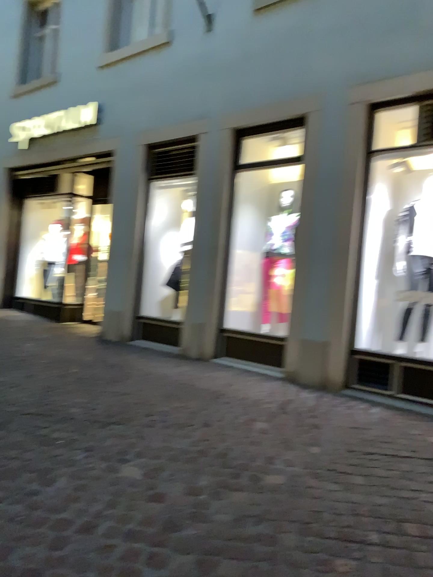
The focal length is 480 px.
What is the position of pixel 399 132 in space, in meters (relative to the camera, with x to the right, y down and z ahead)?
(1.63, -1.32, 4.24)

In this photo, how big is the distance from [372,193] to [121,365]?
9.93ft

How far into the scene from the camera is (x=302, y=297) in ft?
15.1

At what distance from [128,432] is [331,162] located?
302cm

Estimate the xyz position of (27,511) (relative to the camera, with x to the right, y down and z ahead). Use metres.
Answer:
(-0.86, 1.05, 2.19)

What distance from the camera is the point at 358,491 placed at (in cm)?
250

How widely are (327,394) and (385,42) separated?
10.3ft

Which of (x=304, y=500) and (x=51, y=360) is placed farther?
(x=51, y=360)

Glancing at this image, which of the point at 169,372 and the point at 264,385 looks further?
the point at 169,372

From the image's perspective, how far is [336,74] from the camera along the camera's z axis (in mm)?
4527

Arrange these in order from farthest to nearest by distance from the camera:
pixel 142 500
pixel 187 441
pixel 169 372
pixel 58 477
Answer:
1. pixel 169 372
2. pixel 187 441
3. pixel 58 477
4. pixel 142 500

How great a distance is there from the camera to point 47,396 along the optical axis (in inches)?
146

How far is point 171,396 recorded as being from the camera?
3859 mm

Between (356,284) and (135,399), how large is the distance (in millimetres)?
2347

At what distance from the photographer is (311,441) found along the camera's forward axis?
3094 millimetres

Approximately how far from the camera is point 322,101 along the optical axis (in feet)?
15.1

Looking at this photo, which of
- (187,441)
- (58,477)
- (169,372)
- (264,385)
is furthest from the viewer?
(169,372)

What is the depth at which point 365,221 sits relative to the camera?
4.70m

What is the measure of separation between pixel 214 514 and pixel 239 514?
0.38 ft

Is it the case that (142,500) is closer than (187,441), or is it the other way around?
(142,500)

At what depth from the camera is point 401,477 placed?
2650 millimetres

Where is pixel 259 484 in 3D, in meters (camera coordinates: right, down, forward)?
(0.23, 1.07, 2.52)

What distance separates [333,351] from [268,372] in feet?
2.71
